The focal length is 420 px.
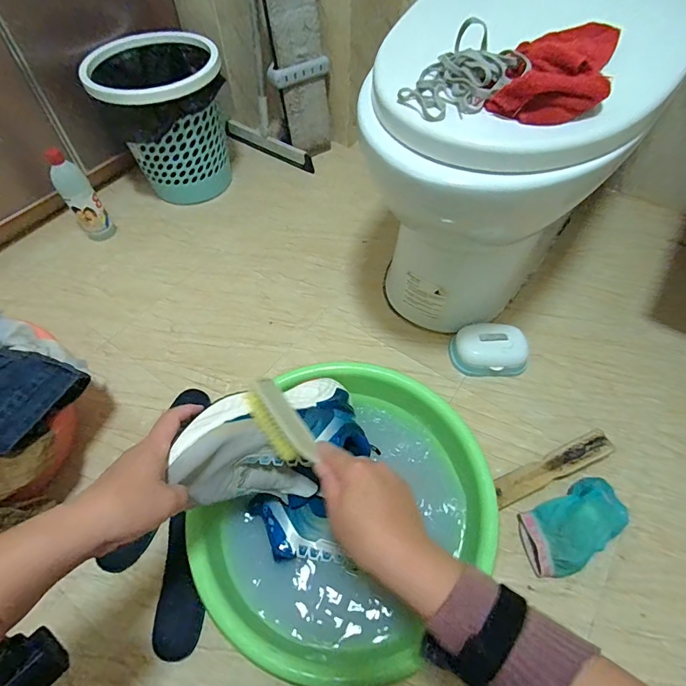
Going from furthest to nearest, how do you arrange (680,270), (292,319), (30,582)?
(680,270), (292,319), (30,582)

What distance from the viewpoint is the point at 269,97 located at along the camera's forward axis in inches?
39.91

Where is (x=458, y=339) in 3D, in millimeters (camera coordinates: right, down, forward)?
(207, -7, 745)

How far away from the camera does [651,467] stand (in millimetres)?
646

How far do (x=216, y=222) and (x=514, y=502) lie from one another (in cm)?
82.8

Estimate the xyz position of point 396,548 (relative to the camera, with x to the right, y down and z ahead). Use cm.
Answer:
(4.3, 16.4, 33.2)

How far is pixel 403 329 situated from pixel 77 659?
2.235 feet

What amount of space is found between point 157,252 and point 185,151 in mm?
222

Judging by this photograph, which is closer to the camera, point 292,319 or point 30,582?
point 30,582

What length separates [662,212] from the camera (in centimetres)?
94.4

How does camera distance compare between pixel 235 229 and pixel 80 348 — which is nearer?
pixel 80 348

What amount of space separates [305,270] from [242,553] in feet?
1.855

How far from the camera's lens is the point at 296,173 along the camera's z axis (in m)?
1.053

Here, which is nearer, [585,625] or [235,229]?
[585,625]

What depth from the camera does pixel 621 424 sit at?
0.702m

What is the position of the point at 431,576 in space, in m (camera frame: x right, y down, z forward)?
(0.066, 0.175, 0.312)

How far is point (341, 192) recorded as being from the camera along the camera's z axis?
1.018 metres

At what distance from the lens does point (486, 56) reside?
17.41 inches

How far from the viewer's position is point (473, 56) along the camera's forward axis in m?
0.447

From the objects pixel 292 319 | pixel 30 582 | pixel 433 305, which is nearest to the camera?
pixel 30 582

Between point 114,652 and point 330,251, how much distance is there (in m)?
0.764

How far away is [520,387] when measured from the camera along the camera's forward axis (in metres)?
0.734

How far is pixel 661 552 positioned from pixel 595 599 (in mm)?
119
